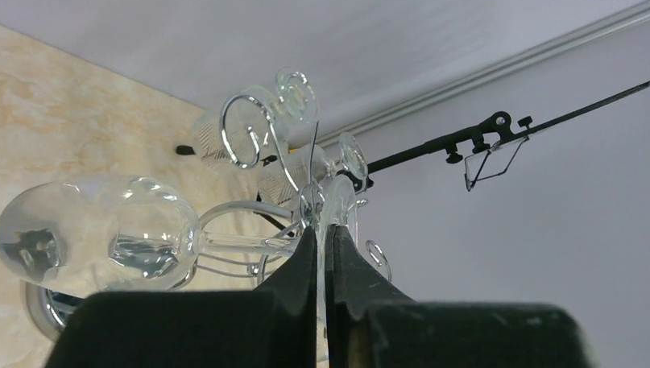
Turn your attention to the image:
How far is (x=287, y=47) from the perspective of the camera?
2.020 ft

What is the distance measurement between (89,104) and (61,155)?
9.7cm

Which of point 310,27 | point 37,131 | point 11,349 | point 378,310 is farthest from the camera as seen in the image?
point 310,27

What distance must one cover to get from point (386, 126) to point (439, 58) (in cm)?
24.7

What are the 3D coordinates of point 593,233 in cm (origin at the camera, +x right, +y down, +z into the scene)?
(56.2, 10.3, 71.3)

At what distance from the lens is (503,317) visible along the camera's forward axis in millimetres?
32

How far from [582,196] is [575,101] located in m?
0.21

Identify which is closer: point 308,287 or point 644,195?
point 308,287

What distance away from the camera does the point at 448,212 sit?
2.812 ft

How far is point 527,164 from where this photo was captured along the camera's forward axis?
0.79m

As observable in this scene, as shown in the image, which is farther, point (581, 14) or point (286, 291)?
point (581, 14)

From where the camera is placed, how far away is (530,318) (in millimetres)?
32

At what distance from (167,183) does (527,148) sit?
0.76 metres

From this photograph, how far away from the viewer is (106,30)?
0.48m

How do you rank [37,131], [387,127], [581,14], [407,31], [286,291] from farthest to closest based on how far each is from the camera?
[387,127] > [581,14] > [407,31] > [37,131] > [286,291]

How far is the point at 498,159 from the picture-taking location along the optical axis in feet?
2.68

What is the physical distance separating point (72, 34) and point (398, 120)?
2.376 feet

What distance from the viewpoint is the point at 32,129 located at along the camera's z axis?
0.43 m

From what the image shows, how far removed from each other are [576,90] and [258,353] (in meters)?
0.95

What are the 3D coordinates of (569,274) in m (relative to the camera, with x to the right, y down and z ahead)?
(0.518, 0.193, 0.723)

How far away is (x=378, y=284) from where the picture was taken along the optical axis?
84 millimetres

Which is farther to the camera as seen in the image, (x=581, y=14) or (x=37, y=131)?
(x=581, y=14)

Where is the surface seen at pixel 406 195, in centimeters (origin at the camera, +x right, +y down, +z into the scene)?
(21.4, 3.0, 91.3)
